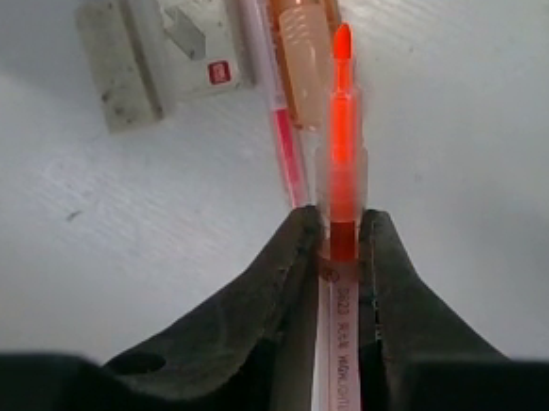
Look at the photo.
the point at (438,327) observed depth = 8.6 centimeters.
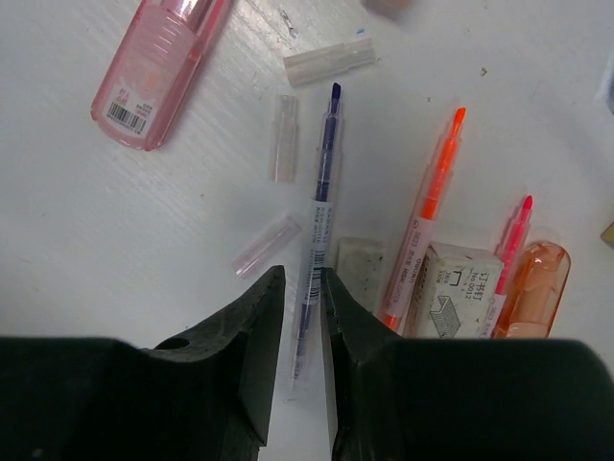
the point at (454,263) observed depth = 15.7 centimeters.
